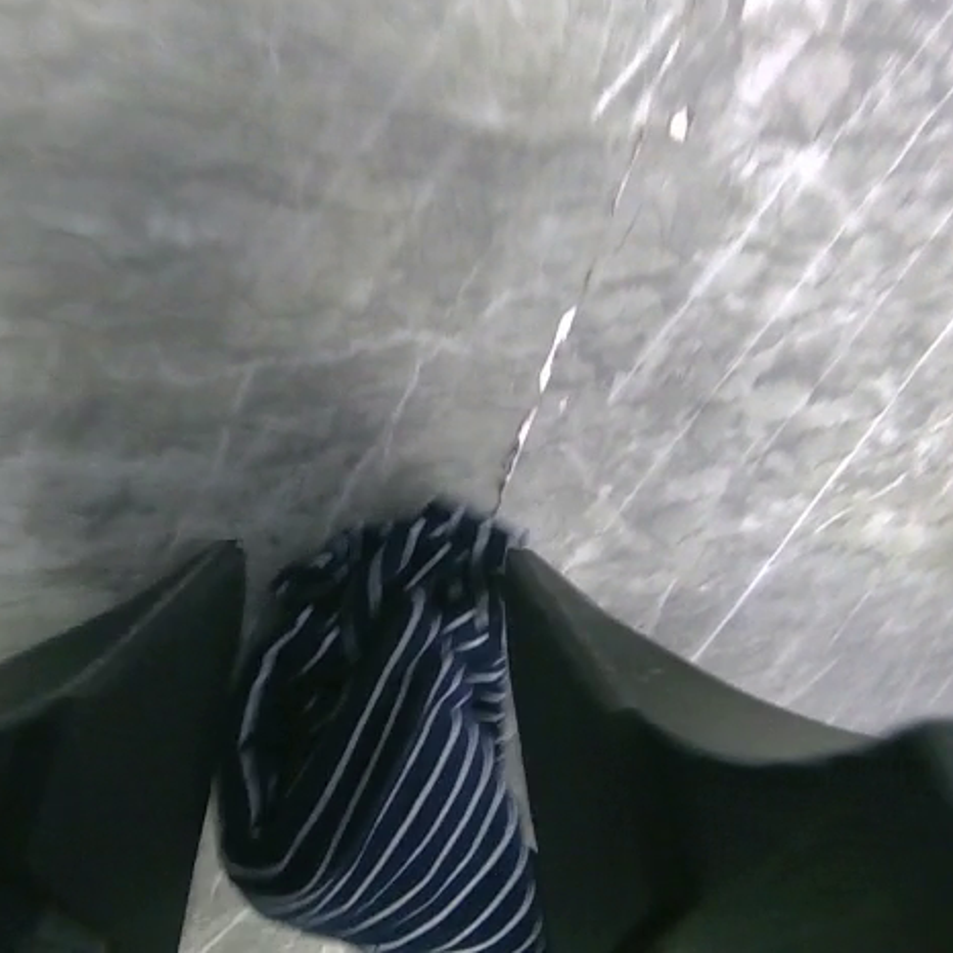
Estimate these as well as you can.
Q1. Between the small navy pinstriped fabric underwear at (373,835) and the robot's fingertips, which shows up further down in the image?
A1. the small navy pinstriped fabric underwear at (373,835)

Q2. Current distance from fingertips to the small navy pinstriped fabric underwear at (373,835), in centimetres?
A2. around 4.8 centimetres

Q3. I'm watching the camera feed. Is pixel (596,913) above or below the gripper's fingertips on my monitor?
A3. below

